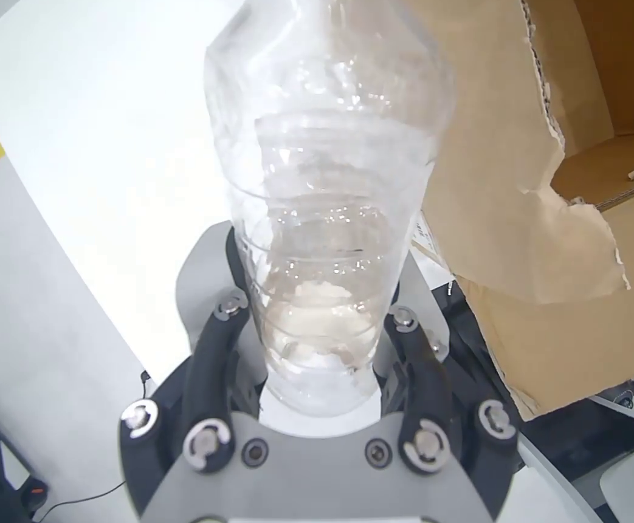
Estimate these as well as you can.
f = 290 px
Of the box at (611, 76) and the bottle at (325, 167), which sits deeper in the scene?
box

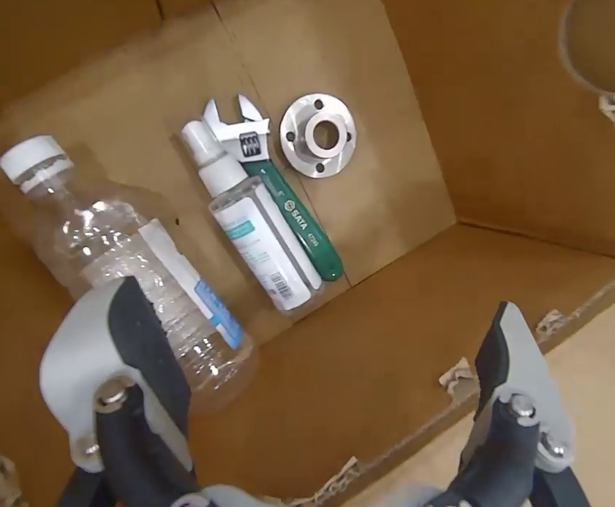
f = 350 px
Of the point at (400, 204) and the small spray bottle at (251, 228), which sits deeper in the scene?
point at (400, 204)

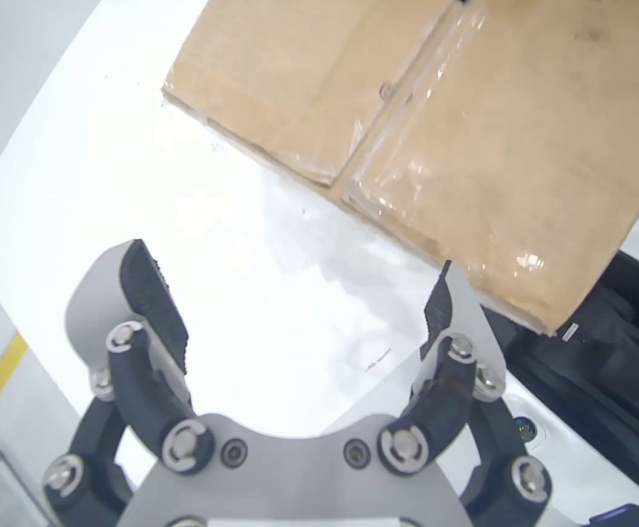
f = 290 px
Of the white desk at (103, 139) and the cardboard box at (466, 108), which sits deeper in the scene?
white desk

